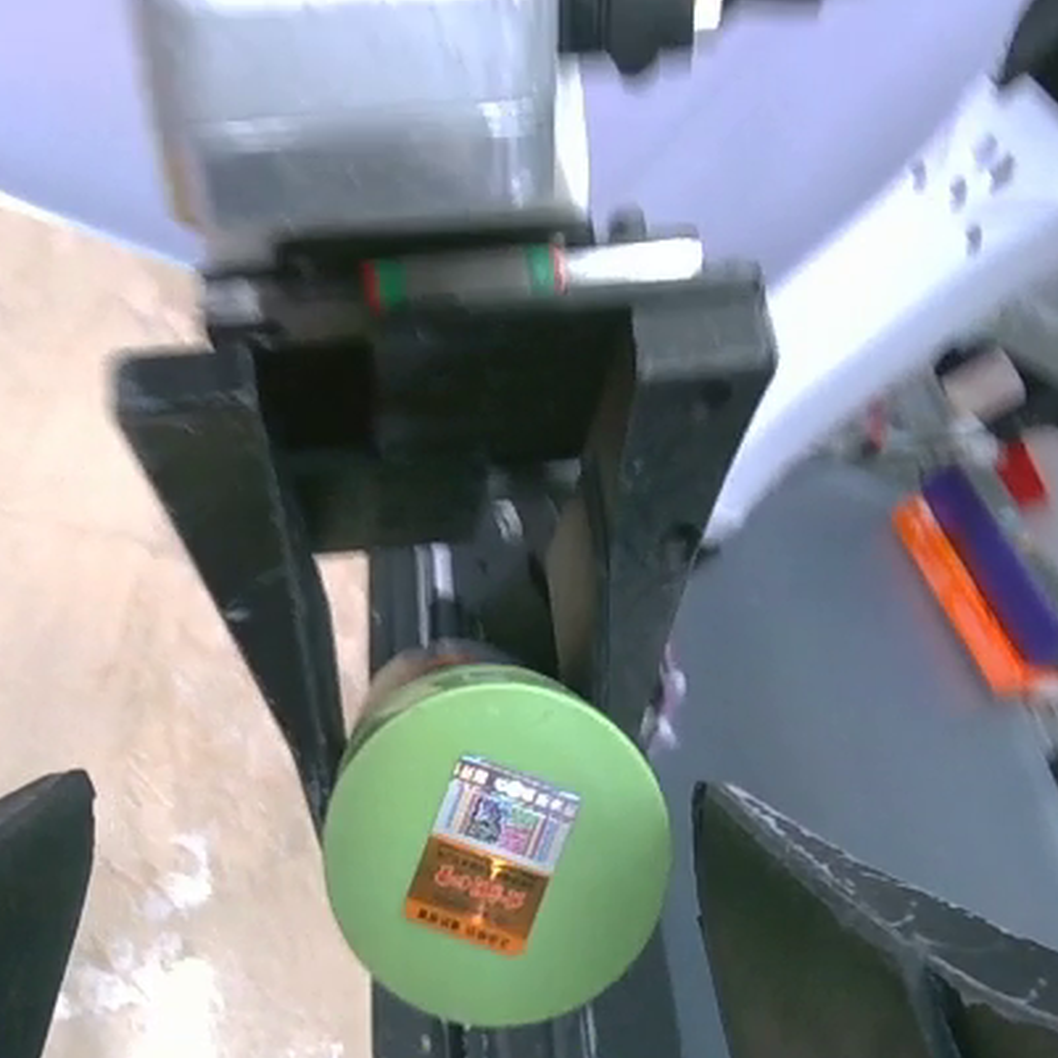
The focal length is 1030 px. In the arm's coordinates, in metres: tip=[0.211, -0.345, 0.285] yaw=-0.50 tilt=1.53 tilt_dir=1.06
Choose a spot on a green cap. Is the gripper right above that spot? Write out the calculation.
Green cap: pixel (494, 832)
Where the gripper would land: (387, 800)
Gap right in the picture ≈ 0.015 m
Gap up in the picture ≈ -0.004 m
Picture right, in the arm's axes = (cos(yaw), sin(yaw)) = (cos(-0.50), sin(-0.50)) = (0.878, -0.479)
Picture up, in the arm's axes = (-sin(yaw), cos(yaw)) = (0.479, 0.878)
Move = gap right * picture right + gap up * picture up = 0.015 * (0.878, -0.479) + (-0.004) * (0.479, 0.878) = (0.011, -0.011) m
New position = tip + move = (0.211, -0.345) + (0.011, -0.011) = (0.222, -0.356) m
Distance to move = sqrt(0.011^2 + (-0.011)^2) = 0.016 m
Lined up (within 0.02 m)? 0.016 < 0.02, so yes
